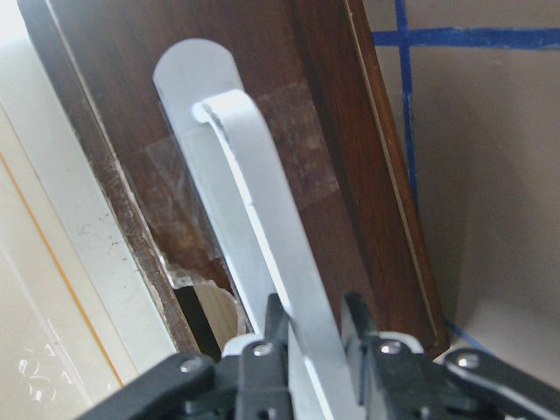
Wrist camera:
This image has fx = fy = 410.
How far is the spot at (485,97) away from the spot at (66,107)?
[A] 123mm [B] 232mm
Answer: B
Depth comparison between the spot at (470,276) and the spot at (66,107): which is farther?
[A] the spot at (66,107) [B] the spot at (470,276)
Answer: B
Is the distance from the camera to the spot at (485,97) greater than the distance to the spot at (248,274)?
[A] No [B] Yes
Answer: B
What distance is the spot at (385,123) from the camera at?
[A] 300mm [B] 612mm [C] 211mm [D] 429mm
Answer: A
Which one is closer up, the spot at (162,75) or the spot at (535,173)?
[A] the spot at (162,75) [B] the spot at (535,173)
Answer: A
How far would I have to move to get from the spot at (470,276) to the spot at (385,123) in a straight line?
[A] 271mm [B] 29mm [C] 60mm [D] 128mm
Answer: D
